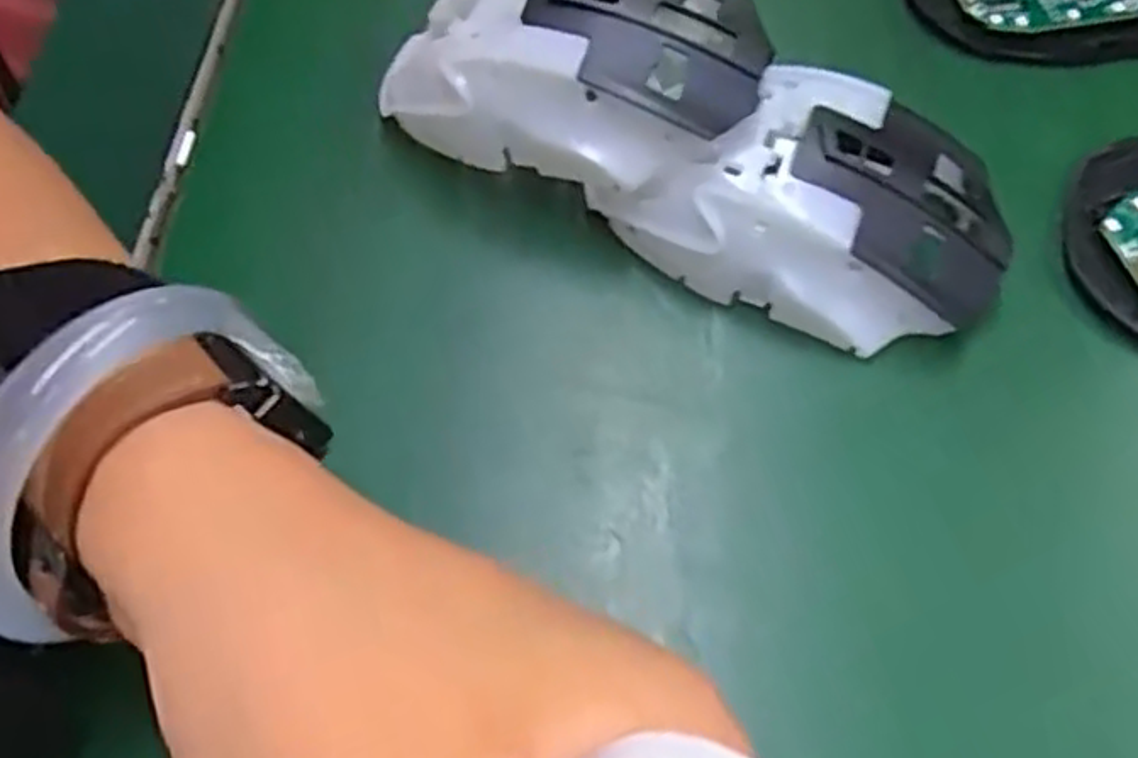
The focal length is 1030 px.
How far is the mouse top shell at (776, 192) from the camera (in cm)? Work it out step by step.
Opposite edges: (590, 184), (968, 327)
Physical size ≈ 10.8 cm
Size in pixels = √((968 - 590)² + (327 - 184)²) = 404 px
Distance = focal length × physical size / size in pixels = 1030 × 10.8 / 404 = 27.5 cm
